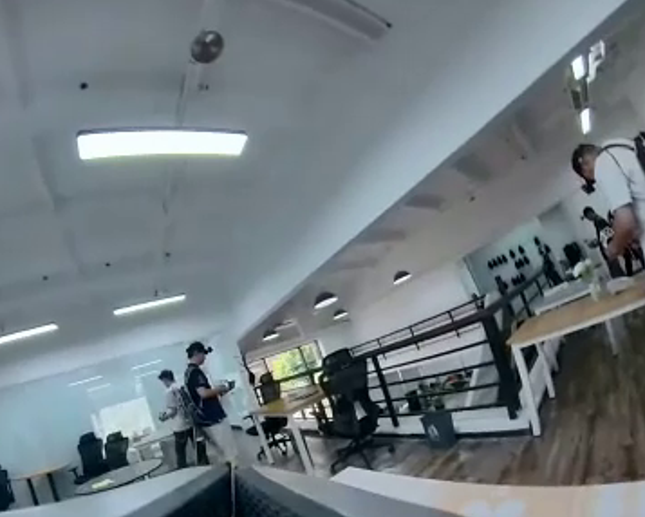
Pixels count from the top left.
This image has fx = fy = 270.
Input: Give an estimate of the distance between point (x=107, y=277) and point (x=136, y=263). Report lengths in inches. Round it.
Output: 26 inches
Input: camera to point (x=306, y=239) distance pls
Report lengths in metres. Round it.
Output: 3.86 metres
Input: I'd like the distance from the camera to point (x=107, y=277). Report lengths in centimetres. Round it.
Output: 407 centimetres
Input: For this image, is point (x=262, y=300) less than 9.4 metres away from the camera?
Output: yes
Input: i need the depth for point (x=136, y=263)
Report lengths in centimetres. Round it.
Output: 427 centimetres
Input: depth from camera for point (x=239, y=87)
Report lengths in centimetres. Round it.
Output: 271 centimetres
